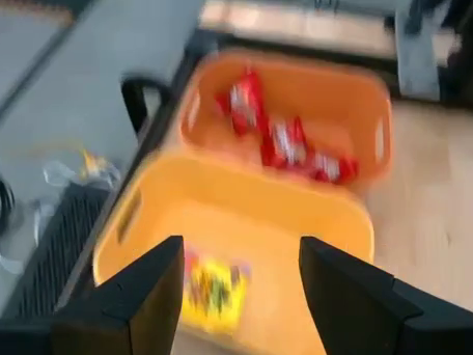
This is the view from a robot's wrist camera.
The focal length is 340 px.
Operator: I want to know how far the red sweet seen at (240, 102) is from the camera. Use cm.
Robot: Maybe 39.0 cm.
Operator: If we only count the gripper's forward direction, how far is the orange bin seen at (242, 214) from the fingertips? Use cm.
Robot: Approx. 22.4 cm.
